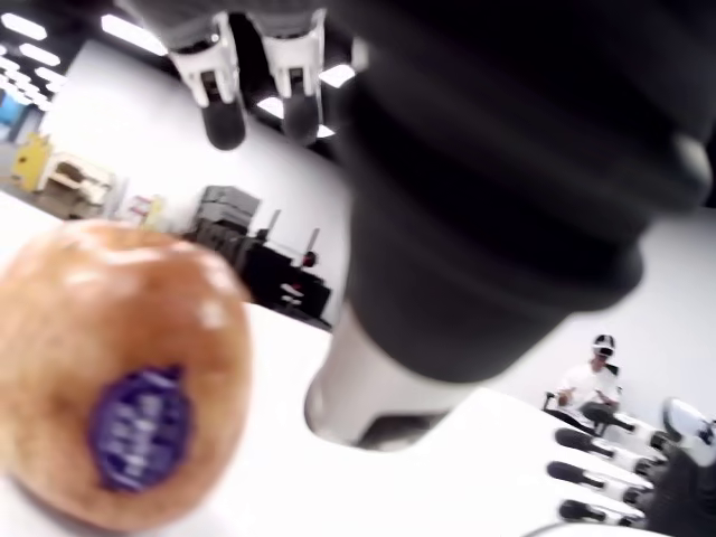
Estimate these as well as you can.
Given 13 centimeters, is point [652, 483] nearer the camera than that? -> no
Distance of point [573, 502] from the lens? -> 23 centimeters
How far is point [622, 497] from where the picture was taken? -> 22 centimeters
